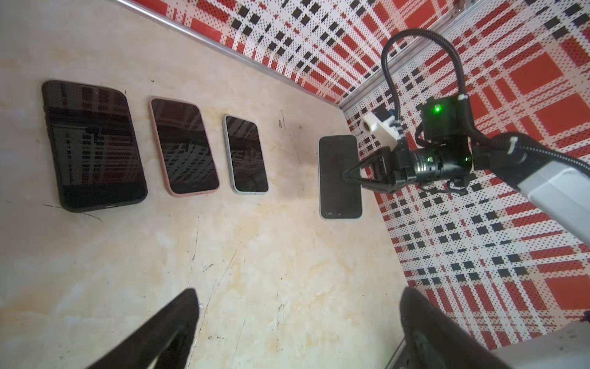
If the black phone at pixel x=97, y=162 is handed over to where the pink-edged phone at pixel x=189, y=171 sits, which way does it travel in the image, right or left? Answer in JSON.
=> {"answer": "right"}
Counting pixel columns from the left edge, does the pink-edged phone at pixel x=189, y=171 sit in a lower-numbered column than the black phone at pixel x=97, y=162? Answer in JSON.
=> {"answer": "no"}
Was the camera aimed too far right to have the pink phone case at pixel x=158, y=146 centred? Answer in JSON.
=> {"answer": "yes"}
